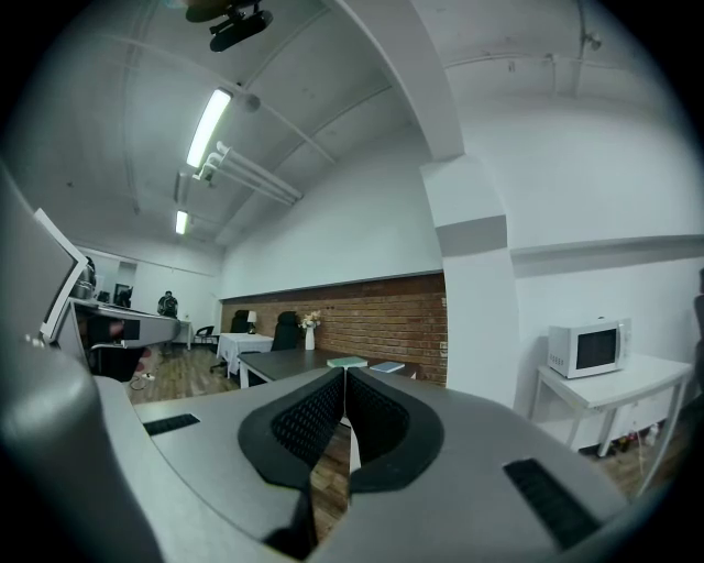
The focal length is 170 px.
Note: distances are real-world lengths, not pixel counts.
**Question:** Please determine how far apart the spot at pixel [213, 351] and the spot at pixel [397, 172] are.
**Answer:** They're about 156.4 in apart.

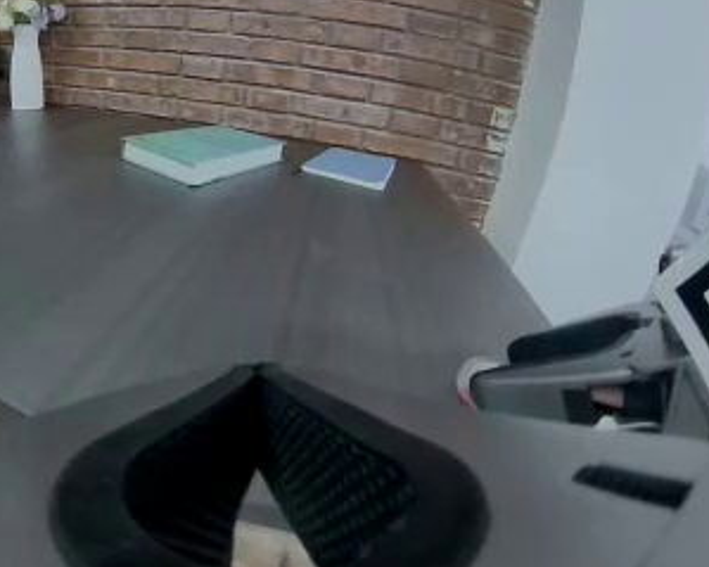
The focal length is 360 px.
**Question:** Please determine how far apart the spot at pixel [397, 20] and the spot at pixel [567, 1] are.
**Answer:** They're about 14.6 in apart.

